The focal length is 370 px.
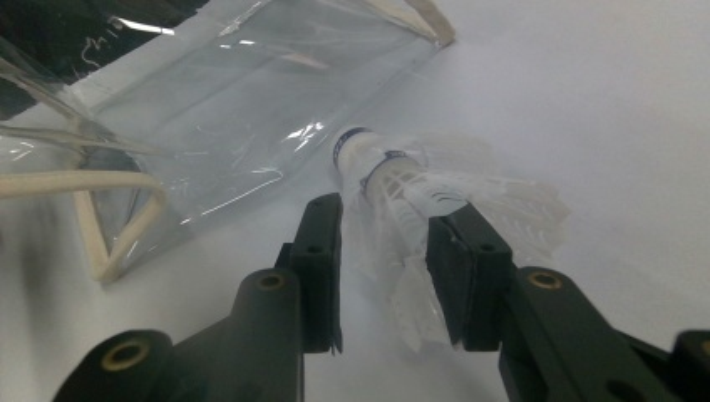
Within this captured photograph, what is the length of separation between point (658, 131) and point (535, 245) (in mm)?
83

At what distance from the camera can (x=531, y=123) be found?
6.77 inches

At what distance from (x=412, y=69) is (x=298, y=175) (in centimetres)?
9.6

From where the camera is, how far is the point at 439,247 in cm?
8.5

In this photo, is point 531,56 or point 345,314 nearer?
point 345,314

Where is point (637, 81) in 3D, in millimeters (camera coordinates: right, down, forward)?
(131, -55, 167)

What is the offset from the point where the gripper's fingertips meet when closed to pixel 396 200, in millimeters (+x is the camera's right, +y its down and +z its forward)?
(5, -7, 9)

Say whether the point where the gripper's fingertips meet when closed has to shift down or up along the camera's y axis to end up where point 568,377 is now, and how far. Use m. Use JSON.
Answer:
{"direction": "down", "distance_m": 0.017}

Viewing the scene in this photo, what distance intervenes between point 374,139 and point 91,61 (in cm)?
33.1

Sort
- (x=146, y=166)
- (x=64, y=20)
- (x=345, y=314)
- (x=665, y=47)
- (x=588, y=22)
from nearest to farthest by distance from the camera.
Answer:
(x=345, y=314)
(x=665, y=47)
(x=588, y=22)
(x=146, y=166)
(x=64, y=20)

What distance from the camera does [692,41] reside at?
0.170m

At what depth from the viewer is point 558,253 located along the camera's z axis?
130 millimetres

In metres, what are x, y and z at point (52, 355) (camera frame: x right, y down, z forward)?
(-0.148, 0.076, 0.178)

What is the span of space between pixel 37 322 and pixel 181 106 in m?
0.167

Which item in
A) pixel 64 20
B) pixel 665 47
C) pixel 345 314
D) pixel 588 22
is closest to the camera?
pixel 345 314

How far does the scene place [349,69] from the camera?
240mm

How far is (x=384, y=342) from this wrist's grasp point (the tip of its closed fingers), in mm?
50

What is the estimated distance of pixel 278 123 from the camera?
229 mm

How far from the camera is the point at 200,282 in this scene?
175mm

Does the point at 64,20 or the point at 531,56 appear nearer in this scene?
the point at 531,56

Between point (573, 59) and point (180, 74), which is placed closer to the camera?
point (573, 59)

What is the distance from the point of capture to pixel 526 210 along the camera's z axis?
132 mm

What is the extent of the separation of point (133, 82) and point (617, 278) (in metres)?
0.386

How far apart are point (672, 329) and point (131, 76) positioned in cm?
41.7

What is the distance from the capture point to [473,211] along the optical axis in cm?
8.9

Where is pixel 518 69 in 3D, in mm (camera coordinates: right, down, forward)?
(88, -70, 194)

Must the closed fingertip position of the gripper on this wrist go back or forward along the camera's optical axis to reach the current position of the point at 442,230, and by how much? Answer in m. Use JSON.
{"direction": "back", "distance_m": 0.029}
